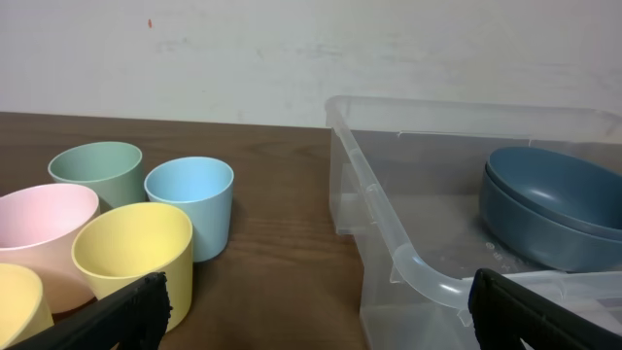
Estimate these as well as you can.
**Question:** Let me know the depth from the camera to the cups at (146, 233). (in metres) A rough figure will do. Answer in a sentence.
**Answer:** I'd say 0.26 metres.

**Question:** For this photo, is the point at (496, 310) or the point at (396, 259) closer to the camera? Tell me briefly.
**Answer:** Looks like the point at (496, 310).

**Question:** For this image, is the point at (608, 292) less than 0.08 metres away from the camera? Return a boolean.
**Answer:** false

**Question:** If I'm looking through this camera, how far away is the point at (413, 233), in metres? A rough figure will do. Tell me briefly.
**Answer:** About 0.38 metres from the camera.

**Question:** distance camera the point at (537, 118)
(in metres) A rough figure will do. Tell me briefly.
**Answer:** Somewhere near 0.40 metres.

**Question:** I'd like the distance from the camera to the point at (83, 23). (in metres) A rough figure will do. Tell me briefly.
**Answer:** Approximately 0.49 metres.

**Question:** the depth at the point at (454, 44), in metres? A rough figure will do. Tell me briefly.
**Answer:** 0.55 metres or so.

